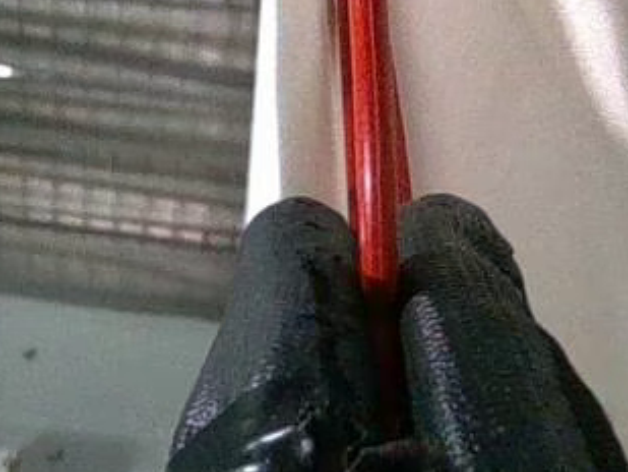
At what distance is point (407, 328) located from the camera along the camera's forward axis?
0.240 ft

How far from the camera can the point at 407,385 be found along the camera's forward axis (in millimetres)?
72

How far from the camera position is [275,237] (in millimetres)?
82

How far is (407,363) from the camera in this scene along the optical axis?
0.072 meters

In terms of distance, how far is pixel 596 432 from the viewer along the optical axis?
64 mm

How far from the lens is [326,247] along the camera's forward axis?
7.9 centimetres

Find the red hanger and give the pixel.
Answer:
[372,49]

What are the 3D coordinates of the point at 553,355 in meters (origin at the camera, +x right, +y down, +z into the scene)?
(0.020, 0.010, 0.069)

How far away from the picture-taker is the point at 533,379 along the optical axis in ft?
0.214

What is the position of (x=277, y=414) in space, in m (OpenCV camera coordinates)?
(-0.003, 0.013, 0.061)

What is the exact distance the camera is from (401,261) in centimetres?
8.1
